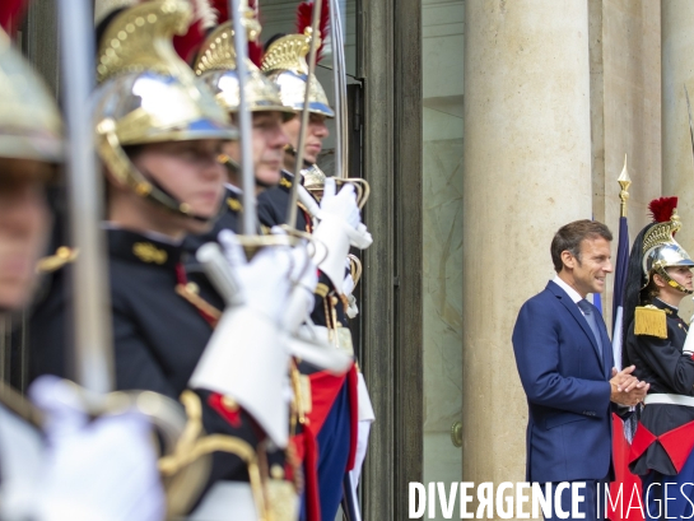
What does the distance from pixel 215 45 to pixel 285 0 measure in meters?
7.68

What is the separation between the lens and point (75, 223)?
3655mm

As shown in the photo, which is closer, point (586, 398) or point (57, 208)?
point (57, 208)

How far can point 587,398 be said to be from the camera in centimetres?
1121

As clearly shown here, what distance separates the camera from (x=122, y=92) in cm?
515

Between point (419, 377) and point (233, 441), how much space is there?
12.7 metres

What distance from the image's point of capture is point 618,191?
756 inches

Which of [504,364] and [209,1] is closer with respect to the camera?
[209,1]

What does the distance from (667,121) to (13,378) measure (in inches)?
300

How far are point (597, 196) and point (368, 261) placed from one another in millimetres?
2736

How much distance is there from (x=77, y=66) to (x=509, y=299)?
12.0 meters

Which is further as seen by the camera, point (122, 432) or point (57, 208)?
point (57, 208)

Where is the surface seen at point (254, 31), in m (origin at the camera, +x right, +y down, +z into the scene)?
(-0.25, -0.61, 7.53)

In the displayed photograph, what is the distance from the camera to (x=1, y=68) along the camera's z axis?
3812mm

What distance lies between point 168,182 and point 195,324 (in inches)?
11.5

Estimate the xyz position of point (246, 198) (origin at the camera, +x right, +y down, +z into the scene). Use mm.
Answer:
(-185, -115, 5171)

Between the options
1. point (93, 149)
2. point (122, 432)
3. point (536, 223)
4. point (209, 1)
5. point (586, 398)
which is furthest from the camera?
point (536, 223)

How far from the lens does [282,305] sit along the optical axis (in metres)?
4.93

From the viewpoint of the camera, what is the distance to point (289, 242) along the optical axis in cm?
542

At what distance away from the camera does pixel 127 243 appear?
17.1ft

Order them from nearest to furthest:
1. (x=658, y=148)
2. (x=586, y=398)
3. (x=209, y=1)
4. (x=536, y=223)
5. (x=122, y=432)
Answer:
(x=122, y=432) → (x=209, y=1) → (x=586, y=398) → (x=536, y=223) → (x=658, y=148)

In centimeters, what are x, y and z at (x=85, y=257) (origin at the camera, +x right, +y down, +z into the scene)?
(-34, 0, 364)

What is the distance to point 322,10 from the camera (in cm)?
959
